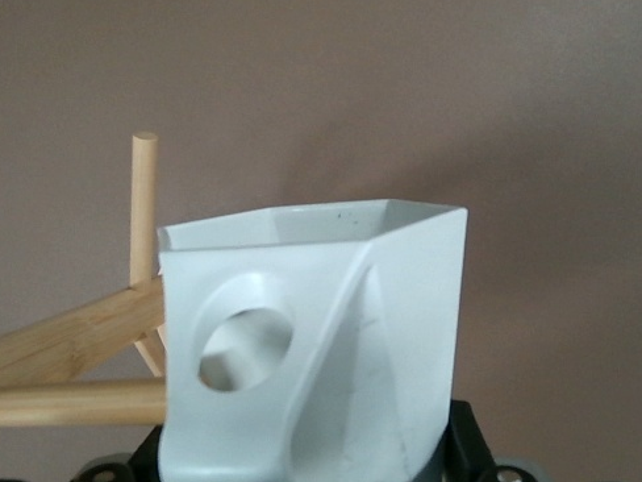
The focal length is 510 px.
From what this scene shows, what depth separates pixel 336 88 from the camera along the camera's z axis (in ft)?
1.212

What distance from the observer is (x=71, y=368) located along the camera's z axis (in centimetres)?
18.3

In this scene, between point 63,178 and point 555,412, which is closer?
point 555,412

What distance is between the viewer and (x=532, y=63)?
13.90 inches

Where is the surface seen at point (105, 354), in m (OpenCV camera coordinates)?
(-0.085, 0.045, 0.205)

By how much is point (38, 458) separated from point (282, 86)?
35.3 cm

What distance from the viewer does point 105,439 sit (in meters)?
0.413

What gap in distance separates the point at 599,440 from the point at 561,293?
0.118 m

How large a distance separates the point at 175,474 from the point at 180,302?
0.036 meters

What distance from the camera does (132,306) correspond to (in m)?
0.226

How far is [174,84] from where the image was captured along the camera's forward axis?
1.254ft

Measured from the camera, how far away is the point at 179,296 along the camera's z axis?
11.7 cm

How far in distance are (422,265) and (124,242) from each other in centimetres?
32.2

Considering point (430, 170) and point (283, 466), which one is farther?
point (430, 170)

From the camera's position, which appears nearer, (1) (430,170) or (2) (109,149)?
(1) (430,170)

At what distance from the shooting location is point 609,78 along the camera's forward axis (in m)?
0.348

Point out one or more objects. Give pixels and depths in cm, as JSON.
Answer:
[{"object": "rack", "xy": [46, 353], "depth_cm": 17.2}, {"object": "cup", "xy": [322, 374], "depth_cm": 10.9}]

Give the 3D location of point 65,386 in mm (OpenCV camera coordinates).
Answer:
(-57, 33, 117)
